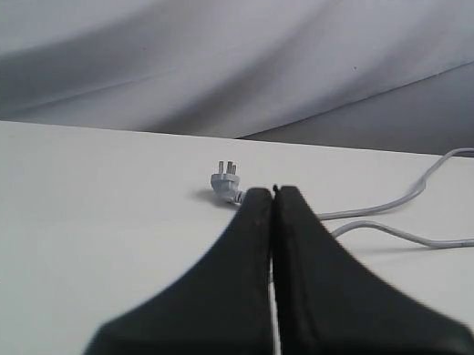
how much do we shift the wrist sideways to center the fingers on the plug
5.3 cm left
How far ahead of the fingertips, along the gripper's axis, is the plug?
36.8 cm
